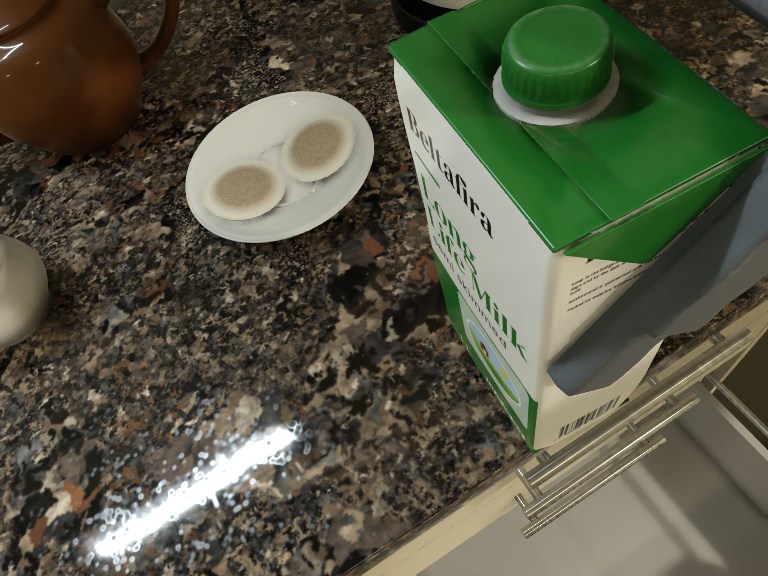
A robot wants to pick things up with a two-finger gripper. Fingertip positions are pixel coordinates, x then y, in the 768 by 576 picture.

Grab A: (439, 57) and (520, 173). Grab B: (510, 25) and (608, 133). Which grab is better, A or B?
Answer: B

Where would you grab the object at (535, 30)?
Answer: [[459, 78], [661, 73]]

